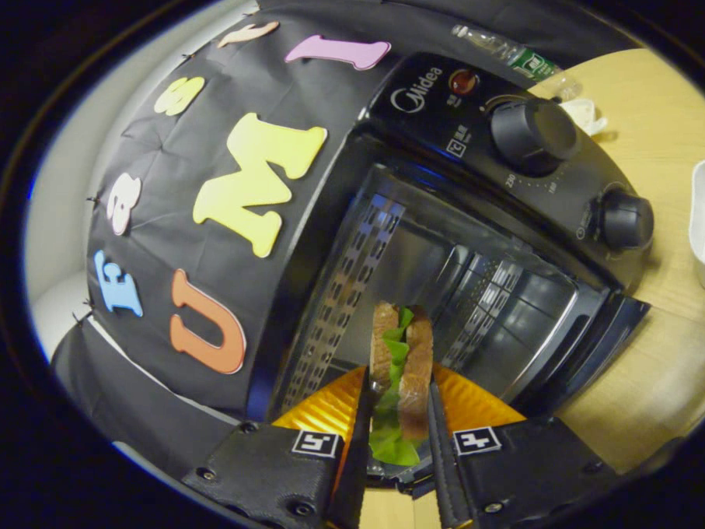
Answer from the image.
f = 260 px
From the look of it, the spot at (x=391, y=419) is 10 cm from the camera.
Checking the spot at (x=322, y=89) against the spot at (x=389, y=310), the one with less depth is the spot at (x=389, y=310).
The range from the camera to the spot at (x=351, y=94) is 50 cm.
The distance separating the spot at (x=471, y=407) and the spot at (x=221, y=318) is roughly 70 cm.
As for the spot at (x=471, y=407) and the spot at (x=221, y=318), the farther away is the spot at (x=221, y=318).
